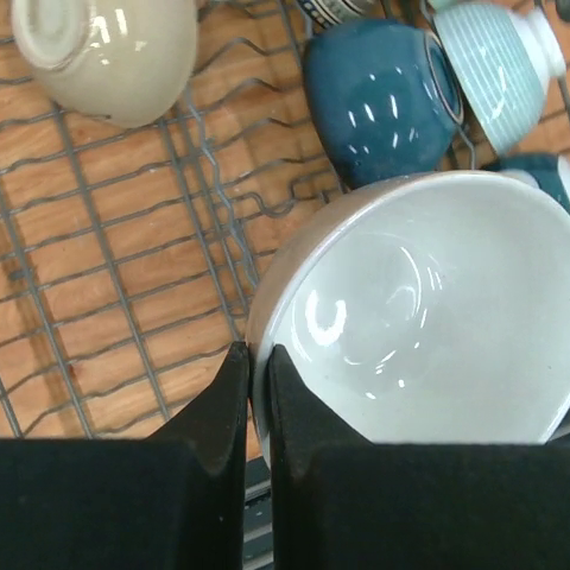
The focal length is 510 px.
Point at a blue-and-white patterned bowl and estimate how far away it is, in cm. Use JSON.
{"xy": [502, 48], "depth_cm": 32.1}
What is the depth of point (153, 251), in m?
0.38
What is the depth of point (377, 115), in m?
0.30
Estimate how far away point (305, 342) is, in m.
0.19
